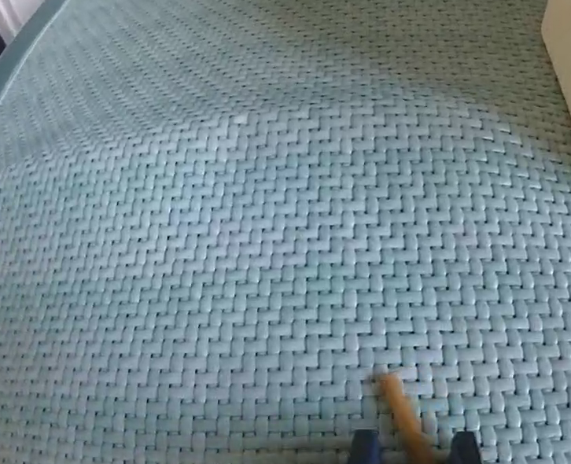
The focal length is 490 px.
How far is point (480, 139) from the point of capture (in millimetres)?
166

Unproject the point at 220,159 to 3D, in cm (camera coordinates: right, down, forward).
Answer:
(-2.5, -2.8, 18.2)

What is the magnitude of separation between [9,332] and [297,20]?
0.188 meters

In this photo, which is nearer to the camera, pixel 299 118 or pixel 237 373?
pixel 237 373

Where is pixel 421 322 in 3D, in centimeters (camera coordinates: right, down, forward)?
(3.8, 2.5, 13.1)

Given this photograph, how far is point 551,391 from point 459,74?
0.135m

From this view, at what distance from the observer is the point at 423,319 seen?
5.18 inches

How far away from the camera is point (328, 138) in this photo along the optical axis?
17.8 cm

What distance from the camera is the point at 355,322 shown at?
13.5cm

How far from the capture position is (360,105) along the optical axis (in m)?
0.185

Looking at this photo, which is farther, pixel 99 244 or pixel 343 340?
pixel 99 244

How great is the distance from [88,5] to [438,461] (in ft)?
1.159

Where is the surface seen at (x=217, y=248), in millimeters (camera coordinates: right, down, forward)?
(-22, 5, 158)

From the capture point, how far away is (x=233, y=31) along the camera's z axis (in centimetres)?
23.6

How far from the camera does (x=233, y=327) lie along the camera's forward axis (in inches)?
5.60

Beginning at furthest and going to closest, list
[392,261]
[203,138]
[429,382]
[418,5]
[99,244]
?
[418,5] → [203,138] → [99,244] → [392,261] → [429,382]

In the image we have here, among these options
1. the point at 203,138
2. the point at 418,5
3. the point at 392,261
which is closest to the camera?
the point at 392,261

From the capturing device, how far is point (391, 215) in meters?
0.153

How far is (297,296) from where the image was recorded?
143 millimetres

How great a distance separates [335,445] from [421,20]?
0.194 meters

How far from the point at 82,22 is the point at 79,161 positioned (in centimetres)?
15.2

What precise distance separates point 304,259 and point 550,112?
114mm

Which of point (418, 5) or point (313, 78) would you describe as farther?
point (418, 5)
